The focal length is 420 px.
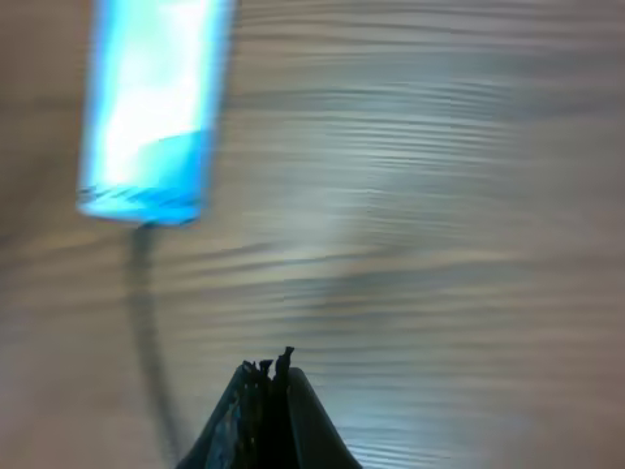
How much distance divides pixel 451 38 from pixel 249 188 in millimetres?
142

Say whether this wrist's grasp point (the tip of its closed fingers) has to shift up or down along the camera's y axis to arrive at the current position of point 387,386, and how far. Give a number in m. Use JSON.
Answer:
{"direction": "down", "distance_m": 0.055}

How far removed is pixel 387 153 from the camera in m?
0.25

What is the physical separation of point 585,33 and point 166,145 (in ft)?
0.79

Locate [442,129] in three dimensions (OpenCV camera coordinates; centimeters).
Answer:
(7.2, -5.9, 24.4)

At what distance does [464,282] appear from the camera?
24.7cm

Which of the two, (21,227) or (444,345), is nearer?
(444,345)

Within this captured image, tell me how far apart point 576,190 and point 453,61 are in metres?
0.10

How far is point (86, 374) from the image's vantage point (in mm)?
272

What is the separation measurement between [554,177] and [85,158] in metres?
0.28

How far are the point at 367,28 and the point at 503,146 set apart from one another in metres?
0.10

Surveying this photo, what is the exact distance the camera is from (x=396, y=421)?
25.5 cm

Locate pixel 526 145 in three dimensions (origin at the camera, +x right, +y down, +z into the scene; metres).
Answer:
(0.117, -0.049, 0.240)

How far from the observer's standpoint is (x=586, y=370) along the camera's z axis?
0.801 feet

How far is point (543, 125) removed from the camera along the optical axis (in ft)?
0.79

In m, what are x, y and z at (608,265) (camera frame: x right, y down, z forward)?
(0.160, 0.017, 0.240)

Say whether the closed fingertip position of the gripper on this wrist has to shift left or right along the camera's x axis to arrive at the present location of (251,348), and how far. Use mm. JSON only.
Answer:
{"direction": "left", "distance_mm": 30}

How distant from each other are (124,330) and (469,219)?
0.22 m

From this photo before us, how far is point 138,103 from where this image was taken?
0.25 m

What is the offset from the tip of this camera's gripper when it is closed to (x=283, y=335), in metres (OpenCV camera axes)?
(-0.011, 0.027, 0.164)

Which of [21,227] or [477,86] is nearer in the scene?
[477,86]

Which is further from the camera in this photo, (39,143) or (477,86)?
(39,143)

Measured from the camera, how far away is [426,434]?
254 mm

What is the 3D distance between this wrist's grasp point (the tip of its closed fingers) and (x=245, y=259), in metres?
0.17

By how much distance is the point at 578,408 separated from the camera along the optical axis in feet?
0.81
